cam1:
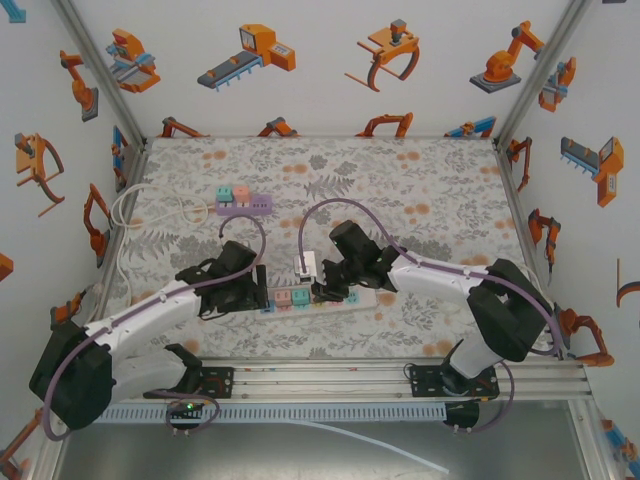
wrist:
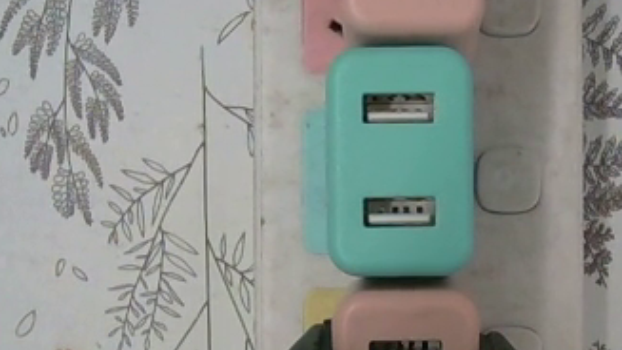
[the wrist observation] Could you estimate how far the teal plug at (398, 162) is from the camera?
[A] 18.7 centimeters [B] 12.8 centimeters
[B] 12.8 centimeters
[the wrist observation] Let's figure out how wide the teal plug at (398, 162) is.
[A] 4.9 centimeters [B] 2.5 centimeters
[B] 2.5 centimeters
